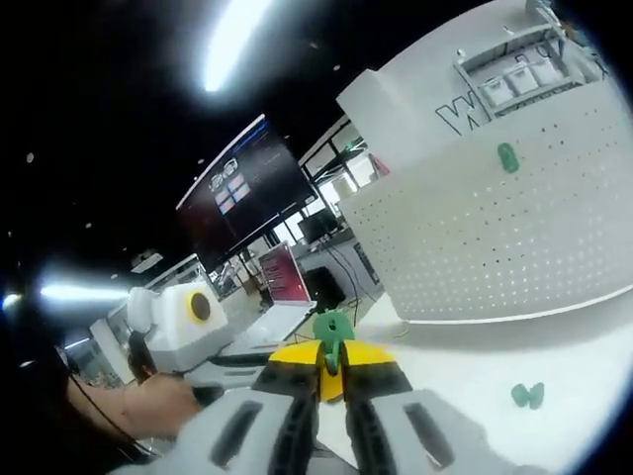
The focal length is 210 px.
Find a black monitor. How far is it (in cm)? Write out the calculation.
Location: (321, 223)
Endpoints: (304, 233), (334, 216)
Apparent span = √((334 - 304)² + (233 - 216)²) = 34 px
Physical span ≈ 52.4 cm
Depth = focal length × physical span / apparent span = 210 × 52.4 / 34 = 323.6 cm
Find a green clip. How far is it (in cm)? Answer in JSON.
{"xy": [332, 329], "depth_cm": 12.6}
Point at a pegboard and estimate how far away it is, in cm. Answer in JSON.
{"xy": [467, 239], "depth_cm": 30.8}
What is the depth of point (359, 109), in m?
2.502
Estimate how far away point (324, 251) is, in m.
2.683
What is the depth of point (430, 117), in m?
2.103
